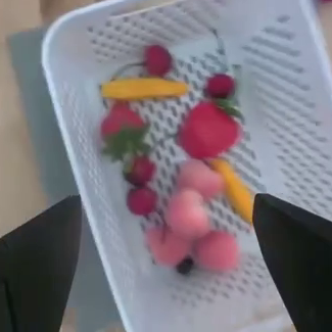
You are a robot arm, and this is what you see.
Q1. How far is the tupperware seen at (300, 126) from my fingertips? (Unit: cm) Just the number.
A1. 14.8

